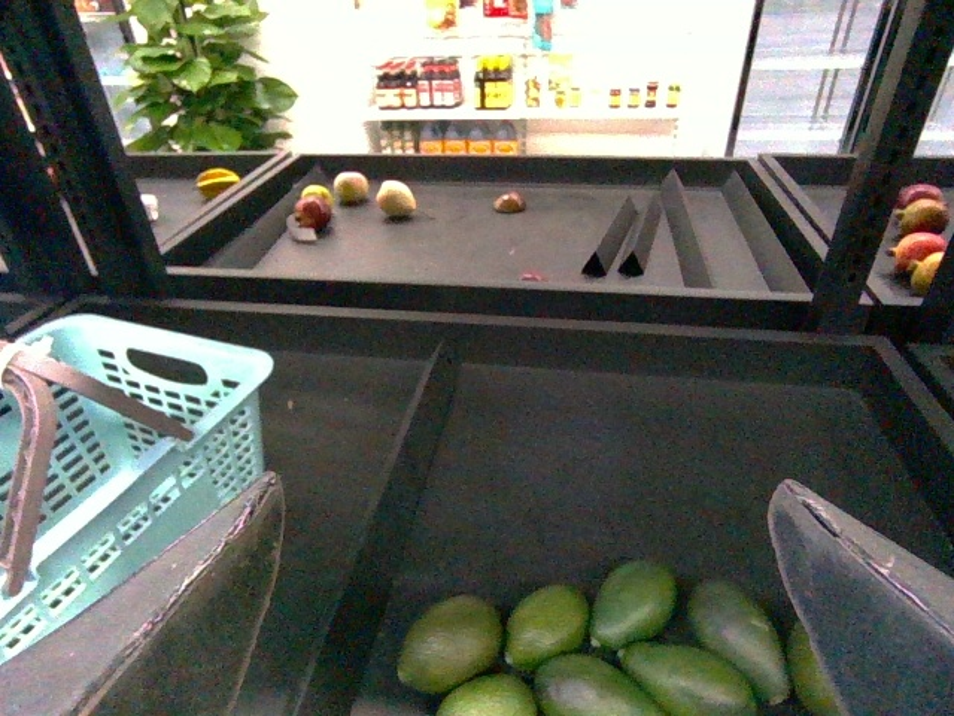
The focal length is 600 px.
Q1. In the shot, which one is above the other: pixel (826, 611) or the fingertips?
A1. the fingertips

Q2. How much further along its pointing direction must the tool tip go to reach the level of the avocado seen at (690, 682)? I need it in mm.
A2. about 183 millimeters

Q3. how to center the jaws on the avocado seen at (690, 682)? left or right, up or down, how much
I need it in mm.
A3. right by 149 millimeters, then down by 350 millimeters

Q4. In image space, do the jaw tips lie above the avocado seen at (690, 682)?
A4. yes

